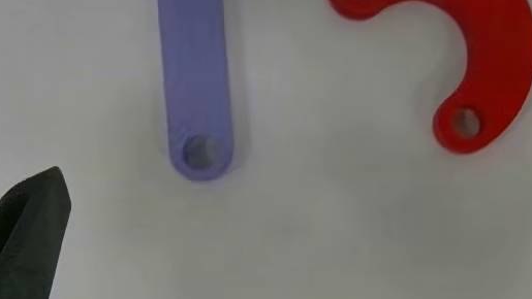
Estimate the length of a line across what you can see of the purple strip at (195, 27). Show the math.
Real size ≈ 1.9 cm
Endpoints: (159, 30), (224, 25)
Apparent size = √((224 − 159)² + (30 − 25)²) = 65 px
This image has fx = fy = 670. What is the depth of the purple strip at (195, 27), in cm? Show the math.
Depth = focal length × real size / apparent size = 670 × 1.9 / 65 = 19.6 cm
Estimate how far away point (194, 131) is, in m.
0.191
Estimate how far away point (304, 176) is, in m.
0.199
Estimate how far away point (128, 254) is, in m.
0.199
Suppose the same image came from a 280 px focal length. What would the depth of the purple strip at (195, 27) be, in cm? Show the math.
Depth = focal length × real size / apparent size = 280 × 1.9 / 65 = 8.2 cm
